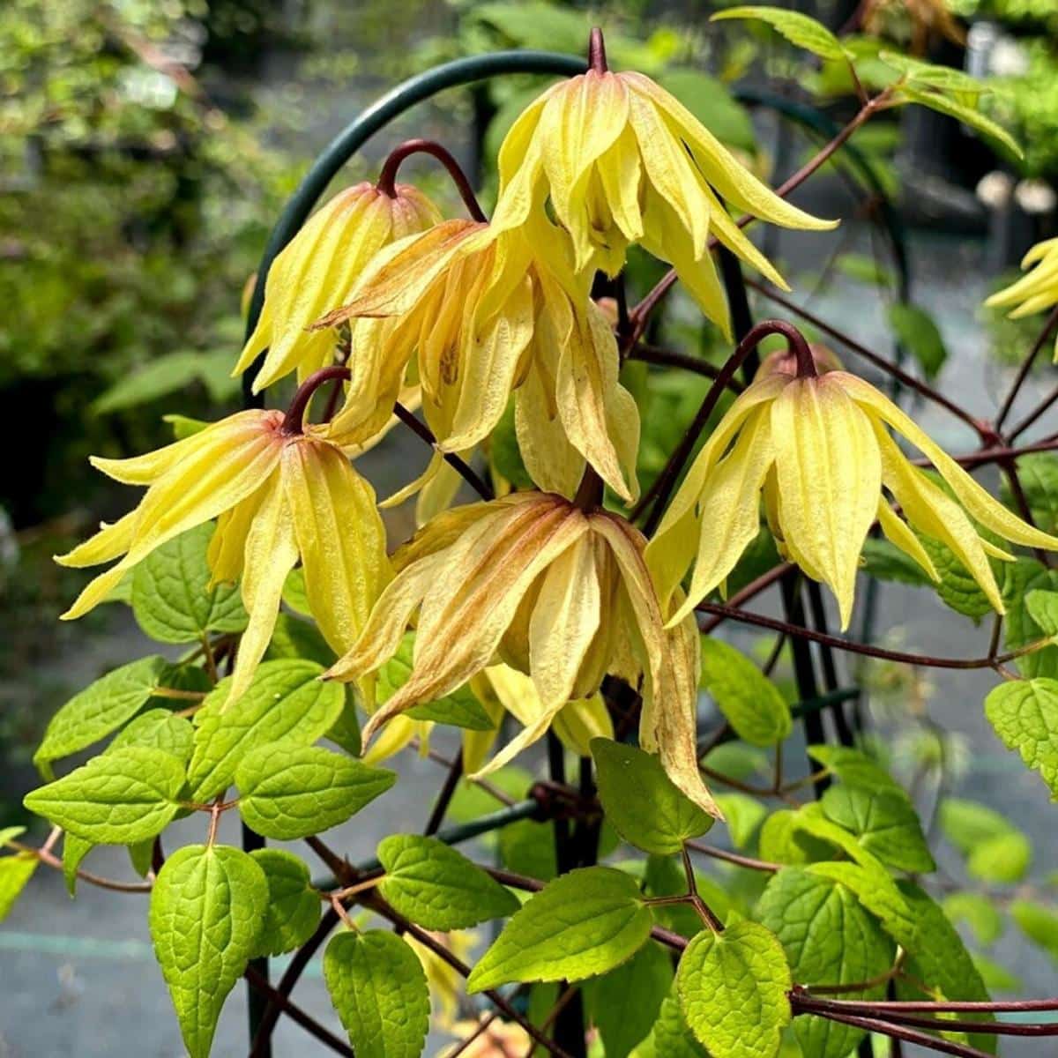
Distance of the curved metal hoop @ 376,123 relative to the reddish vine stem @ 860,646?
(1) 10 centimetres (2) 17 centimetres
(2) 17 centimetres
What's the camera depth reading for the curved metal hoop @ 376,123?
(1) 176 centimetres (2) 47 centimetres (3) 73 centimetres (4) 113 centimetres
(2) 47 centimetres
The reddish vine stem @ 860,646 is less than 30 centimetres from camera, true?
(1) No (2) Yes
(1) No
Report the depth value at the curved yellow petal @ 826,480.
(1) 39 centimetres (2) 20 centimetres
(1) 39 centimetres
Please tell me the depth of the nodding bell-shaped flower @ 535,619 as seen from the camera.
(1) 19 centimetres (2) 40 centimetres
(2) 40 centimetres
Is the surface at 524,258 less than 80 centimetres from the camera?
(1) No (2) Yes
(2) Yes
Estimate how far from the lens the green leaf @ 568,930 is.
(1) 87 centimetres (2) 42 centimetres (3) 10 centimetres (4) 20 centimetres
(2) 42 centimetres
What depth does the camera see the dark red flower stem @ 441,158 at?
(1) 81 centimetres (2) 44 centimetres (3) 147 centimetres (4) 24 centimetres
(2) 44 centimetres
